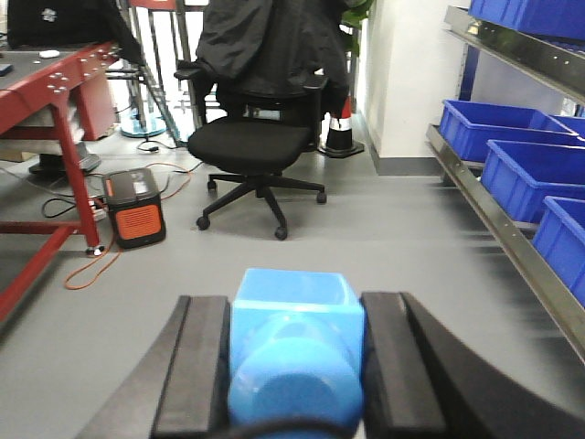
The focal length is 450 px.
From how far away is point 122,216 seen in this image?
6.165ft

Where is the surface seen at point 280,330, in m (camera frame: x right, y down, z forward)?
(-0.003, 0.026, 0.095)

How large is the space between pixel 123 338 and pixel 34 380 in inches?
10.93

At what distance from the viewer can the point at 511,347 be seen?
1504mm

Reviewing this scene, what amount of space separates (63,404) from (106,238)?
2.805ft

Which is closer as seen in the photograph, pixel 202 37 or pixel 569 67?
pixel 569 67

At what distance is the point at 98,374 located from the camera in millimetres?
1425

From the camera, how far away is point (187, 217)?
2.21 metres

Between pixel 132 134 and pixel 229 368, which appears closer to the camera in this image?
pixel 229 368

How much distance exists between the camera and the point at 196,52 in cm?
207.5

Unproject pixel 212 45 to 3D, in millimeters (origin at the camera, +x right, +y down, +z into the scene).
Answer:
(-365, -721, 2060)

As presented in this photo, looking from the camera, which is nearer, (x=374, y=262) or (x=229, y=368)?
(x=229, y=368)

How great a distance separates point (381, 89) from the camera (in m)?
2.44

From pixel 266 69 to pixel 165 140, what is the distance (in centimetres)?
119.8

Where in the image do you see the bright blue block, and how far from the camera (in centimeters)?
(293, 348), 9.0 centimeters

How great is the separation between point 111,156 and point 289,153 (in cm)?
145.4

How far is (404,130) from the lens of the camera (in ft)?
7.89

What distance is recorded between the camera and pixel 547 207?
1.35 meters
